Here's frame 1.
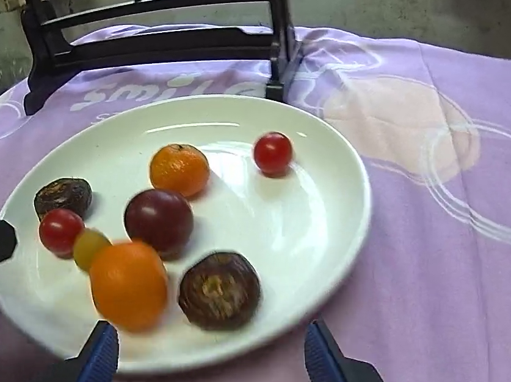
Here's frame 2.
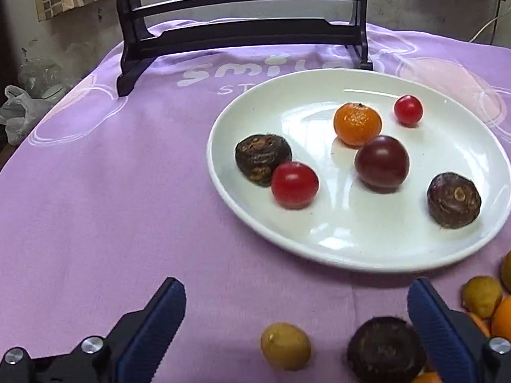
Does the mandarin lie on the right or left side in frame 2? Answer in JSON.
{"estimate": "right"}

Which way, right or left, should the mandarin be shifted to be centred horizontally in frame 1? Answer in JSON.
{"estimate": "right"}

